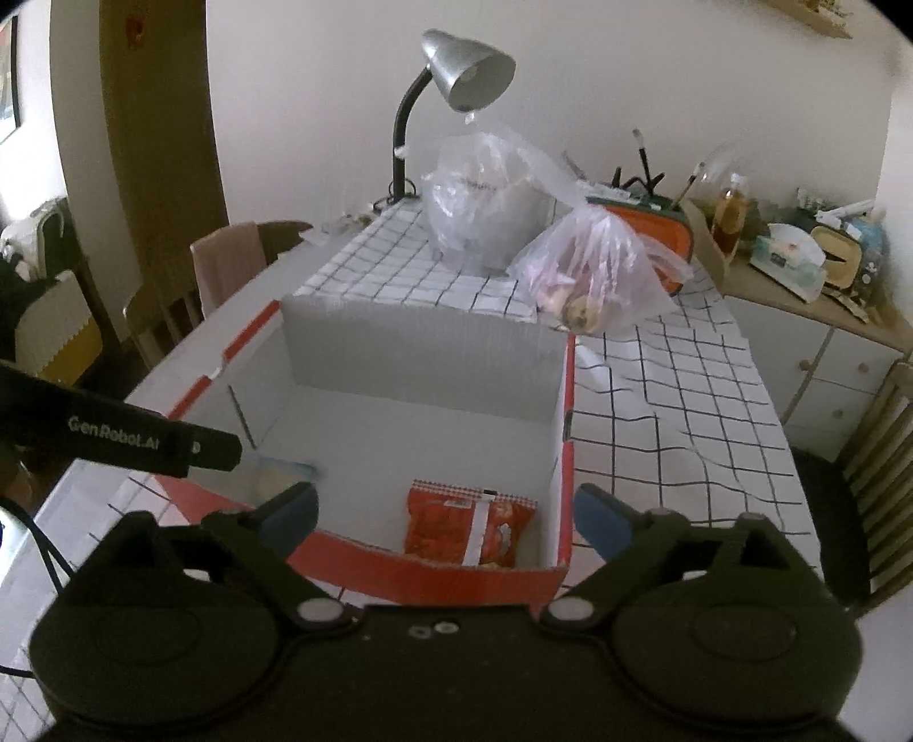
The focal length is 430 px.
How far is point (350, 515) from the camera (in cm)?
32.8
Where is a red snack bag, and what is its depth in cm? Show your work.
Pixel: (464, 527)
Edges: (410, 518), (521, 534)
Apparent size = sqrt((521 - 410)^2 + (534 - 518)^2) = 112 px
True size ≈ 8.2 cm
Depth = focal length * true size / apparent size = 430 * 8.2 / 112 = 31.5 cm
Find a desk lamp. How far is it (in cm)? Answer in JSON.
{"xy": [471, 73], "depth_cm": 53.7}
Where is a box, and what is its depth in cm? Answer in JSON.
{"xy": [382, 395], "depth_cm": 43.0}
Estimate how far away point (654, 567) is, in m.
0.066
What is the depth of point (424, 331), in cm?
37.3
